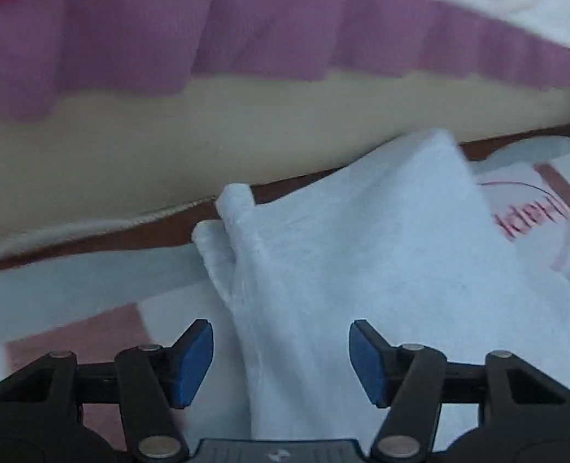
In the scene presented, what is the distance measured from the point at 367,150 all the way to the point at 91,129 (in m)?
0.197

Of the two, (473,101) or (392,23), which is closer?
(392,23)

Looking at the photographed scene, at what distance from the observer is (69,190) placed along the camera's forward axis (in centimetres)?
20.9

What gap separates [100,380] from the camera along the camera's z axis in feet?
0.290

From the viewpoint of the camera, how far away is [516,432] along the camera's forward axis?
0.195 feet

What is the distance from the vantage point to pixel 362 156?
11.99 inches

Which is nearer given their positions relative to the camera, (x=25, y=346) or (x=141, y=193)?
(x=25, y=346)

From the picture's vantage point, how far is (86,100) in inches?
6.90

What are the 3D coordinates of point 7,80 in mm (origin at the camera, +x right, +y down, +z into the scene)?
(-123, -70, 143)

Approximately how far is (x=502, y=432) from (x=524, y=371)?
0.100 feet

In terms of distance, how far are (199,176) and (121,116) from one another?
0.069 meters

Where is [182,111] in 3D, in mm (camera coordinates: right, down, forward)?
(-55, -65, 209)

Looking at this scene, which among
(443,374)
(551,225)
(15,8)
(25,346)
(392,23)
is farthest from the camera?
(551,225)

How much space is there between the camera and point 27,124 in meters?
0.165

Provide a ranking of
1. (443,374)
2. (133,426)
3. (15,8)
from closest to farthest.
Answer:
(133,426) < (443,374) < (15,8)

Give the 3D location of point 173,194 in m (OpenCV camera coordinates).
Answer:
(-0.070, -0.024, 0.249)

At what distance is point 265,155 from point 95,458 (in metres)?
0.225

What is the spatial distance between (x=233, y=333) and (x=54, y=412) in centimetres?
13.5

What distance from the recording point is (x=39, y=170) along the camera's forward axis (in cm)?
18.8

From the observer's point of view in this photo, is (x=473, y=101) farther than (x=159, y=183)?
Yes

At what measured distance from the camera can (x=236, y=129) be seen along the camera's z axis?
23.5cm

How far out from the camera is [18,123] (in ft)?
0.530
